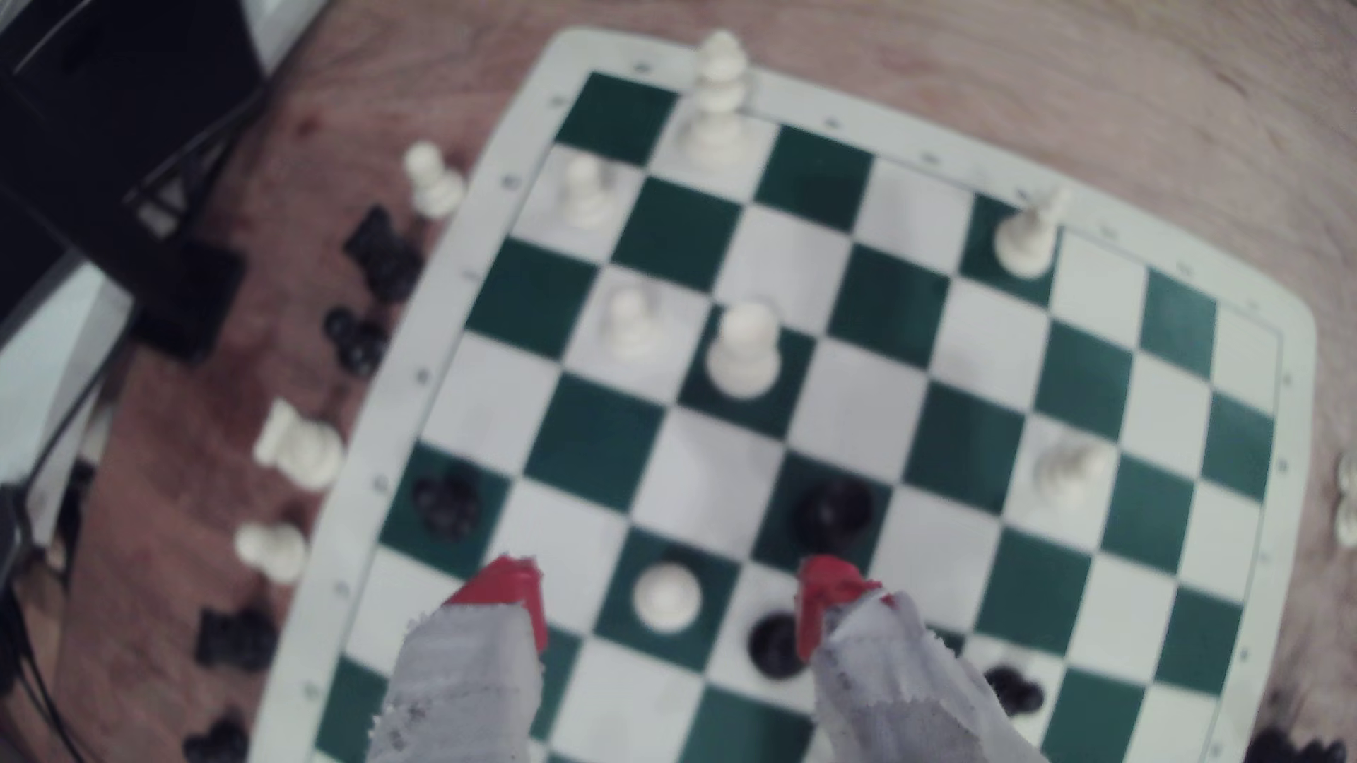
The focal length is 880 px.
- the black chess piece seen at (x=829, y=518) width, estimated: 26 millimetres.
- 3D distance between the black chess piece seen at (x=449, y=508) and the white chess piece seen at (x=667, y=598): 69 millimetres.
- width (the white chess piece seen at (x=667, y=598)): 21 millimetres.
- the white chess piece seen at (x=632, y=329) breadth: 17 millimetres.
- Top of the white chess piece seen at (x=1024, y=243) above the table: 38 millimetres.
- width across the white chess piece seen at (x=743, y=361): 21 millimetres.
